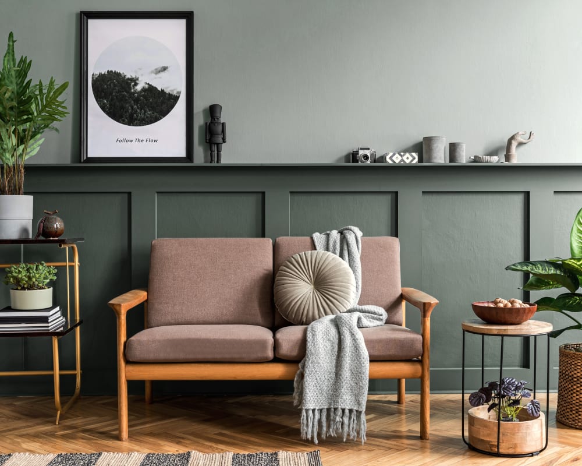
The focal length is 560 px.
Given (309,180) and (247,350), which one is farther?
(309,180)

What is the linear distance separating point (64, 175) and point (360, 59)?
1.84 meters

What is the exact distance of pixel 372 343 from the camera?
2443 mm

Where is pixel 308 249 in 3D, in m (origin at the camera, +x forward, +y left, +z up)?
(3.02, -0.09, -0.09)

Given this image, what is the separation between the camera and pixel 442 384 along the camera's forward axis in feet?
10.7

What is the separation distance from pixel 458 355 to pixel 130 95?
244 centimetres

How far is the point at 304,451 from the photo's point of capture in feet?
7.82

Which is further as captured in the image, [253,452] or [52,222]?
[52,222]

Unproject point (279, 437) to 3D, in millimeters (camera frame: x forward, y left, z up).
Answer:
(2559, 52, -929)

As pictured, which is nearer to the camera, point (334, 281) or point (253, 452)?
point (253, 452)

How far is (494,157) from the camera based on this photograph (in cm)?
320

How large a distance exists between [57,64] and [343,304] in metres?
2.15

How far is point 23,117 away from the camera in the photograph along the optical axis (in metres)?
2.98

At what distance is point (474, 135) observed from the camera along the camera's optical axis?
332 centimetres

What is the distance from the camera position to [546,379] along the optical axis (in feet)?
10.8

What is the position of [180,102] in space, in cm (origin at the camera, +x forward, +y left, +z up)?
(328, 64, 76)

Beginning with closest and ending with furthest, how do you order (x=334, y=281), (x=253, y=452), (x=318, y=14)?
(x=253, y=452) → (x=334, y=281) → (x=318, y=14)

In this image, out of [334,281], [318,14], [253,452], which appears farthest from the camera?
[318,14]

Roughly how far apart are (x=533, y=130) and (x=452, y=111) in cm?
50

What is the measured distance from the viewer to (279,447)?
2.43 metres

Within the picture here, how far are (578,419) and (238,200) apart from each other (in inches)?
82.1

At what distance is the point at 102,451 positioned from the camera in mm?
2379

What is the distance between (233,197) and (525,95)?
183 centimetres
